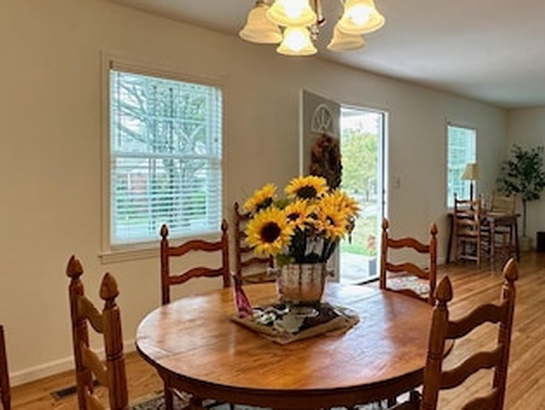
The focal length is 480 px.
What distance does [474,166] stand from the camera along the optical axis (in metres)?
6.17

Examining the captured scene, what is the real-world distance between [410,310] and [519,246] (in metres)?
6.26

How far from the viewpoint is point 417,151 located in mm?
5796

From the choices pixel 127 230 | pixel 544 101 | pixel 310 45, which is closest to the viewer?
pixel 310 45

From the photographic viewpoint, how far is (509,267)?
1.26 metres

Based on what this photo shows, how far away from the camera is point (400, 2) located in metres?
2.99

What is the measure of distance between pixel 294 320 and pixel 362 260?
442 cm

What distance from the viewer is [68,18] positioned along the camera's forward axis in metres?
3.18

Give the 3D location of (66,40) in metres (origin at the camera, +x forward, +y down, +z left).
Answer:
(3.19, -1.03, 1.23)

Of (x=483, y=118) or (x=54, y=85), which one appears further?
(x=483, y=118)

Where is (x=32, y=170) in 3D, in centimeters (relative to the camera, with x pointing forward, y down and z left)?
(313, -22, 138)

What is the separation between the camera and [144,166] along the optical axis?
11.7ft

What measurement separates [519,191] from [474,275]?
8.54ft

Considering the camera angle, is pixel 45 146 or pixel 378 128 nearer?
pixel 45 146

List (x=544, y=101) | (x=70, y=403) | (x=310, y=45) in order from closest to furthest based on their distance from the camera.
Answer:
(x=310, y=45)
(x=70, y=403)
(x=544, y=101)

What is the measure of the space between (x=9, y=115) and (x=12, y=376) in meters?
1.52

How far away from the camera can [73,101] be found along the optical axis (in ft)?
10.6

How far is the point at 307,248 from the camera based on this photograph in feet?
5.89

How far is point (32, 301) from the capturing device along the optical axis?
3190mm

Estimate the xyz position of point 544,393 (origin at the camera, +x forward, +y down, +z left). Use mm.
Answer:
(2583, 1097, -1586)

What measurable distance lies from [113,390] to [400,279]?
15.3ft

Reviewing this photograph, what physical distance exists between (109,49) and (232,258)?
5.99 feet

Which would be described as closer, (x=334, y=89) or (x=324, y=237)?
(x=324, y=237)
